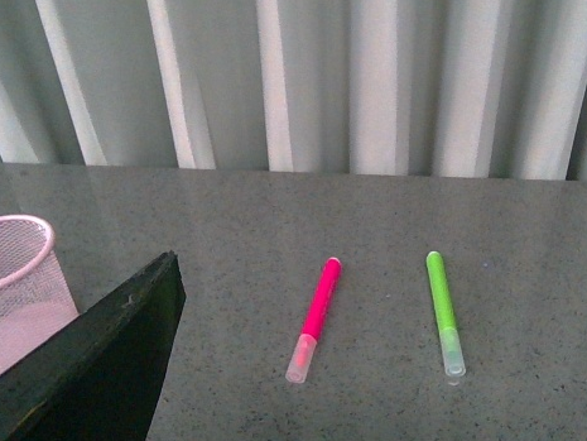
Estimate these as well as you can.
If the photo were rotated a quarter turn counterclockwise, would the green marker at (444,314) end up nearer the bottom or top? top
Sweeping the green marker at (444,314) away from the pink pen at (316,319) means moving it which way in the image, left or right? right
